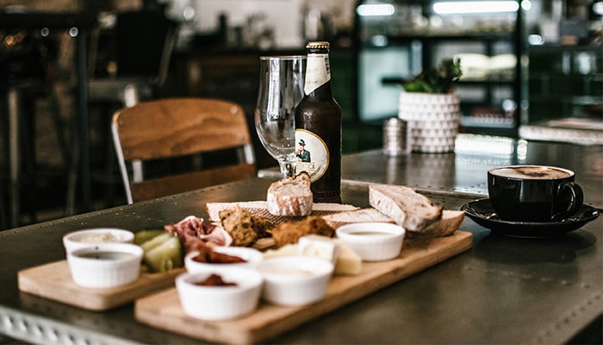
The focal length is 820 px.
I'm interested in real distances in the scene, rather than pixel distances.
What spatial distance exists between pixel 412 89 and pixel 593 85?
6.68 feet

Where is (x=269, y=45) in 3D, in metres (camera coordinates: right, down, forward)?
(-0.26, -1.04, 6.67)

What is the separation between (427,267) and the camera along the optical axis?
1.15 meters

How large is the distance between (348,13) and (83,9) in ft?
8.91

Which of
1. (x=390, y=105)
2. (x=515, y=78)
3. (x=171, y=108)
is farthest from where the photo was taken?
(x=390, y=105)

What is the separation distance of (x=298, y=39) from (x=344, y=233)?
635cm

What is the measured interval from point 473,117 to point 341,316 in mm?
4286

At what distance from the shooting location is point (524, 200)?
1.30 meters

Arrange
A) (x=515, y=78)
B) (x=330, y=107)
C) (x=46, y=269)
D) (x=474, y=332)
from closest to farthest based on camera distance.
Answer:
1. (x=474, y=332)
2. (x=46, y=269)
3. (x=330, y=107)
4. (x=515, y=78)

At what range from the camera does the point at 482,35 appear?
4.68 metres

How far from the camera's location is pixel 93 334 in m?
0.88

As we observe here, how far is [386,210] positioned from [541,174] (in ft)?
0.99

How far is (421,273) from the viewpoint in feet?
3.68

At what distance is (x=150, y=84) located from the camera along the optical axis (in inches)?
203

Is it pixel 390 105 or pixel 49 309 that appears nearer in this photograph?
pixel 49 309

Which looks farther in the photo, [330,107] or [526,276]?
[330,107]

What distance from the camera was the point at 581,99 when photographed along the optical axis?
4.13 m

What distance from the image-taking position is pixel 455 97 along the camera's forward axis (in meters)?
2.34

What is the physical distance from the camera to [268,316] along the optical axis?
861 millimetres

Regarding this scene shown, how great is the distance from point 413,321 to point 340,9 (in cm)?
733

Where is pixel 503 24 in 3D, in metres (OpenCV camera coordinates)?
(1.42, -1.04, 5.77)

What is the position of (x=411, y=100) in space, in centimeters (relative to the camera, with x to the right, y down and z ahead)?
(31, -20, 233)
